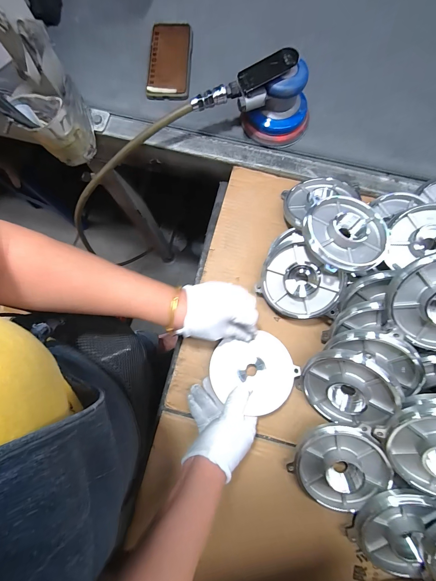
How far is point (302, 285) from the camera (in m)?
0.347
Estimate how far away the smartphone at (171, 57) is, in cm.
46.9
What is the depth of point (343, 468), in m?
0.308
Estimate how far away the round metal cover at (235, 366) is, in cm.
34.9
